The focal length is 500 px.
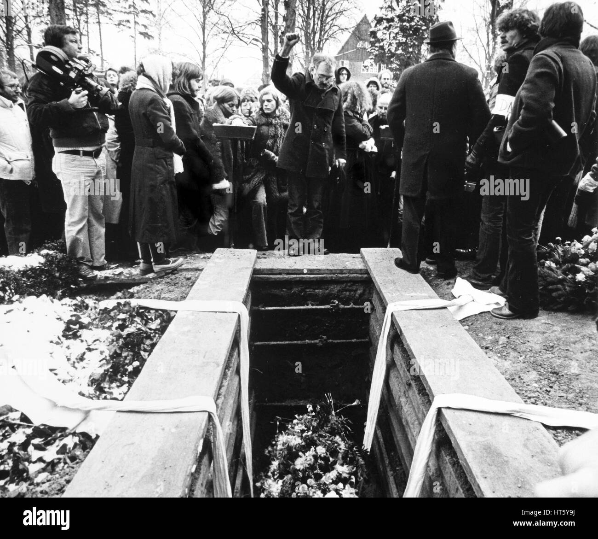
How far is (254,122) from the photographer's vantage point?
6.25 m

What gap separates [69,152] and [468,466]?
15.0 feet

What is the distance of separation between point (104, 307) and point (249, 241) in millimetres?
2705

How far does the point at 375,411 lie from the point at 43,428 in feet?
7.92

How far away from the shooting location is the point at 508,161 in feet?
12.3

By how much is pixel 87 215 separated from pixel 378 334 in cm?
309

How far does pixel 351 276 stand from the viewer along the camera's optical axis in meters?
4.88

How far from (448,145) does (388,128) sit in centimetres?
212

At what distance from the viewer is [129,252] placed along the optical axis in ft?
19.0

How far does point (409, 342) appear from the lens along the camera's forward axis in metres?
3.26

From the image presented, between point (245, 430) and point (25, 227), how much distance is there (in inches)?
150

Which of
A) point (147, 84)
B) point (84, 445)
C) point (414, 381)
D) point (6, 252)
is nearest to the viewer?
point (84, 445)

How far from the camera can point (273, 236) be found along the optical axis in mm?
6727

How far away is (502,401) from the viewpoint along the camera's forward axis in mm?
2525

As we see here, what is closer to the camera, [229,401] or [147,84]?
[229,401]

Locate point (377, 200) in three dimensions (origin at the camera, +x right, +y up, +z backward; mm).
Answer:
(1078, 939, -6852)

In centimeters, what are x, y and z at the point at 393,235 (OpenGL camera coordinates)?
(117, 43, -625)

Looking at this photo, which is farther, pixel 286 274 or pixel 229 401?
pixel 286 274

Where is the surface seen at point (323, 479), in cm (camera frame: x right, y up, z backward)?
(20, -173, -415)

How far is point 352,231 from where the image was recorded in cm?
688

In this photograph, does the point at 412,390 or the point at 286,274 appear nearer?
the point at 412,390

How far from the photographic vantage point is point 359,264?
503cm

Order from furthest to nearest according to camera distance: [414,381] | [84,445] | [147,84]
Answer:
[147,84] → [414,381] → [84,445]
